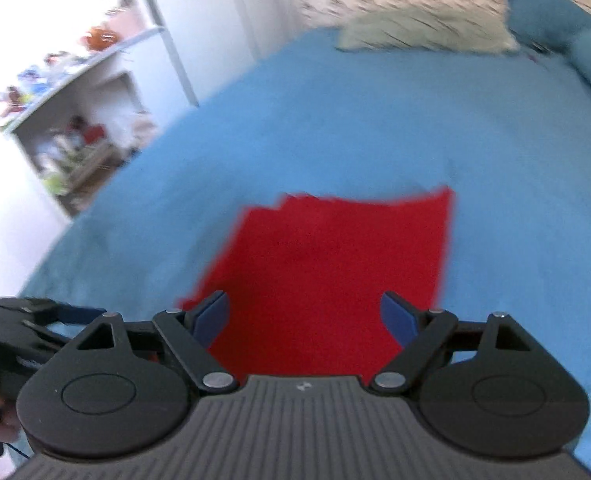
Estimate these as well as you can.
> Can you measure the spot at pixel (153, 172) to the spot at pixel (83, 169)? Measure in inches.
25.8
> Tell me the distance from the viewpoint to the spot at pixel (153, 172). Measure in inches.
21.9
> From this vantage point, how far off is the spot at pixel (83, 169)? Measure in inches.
35.7
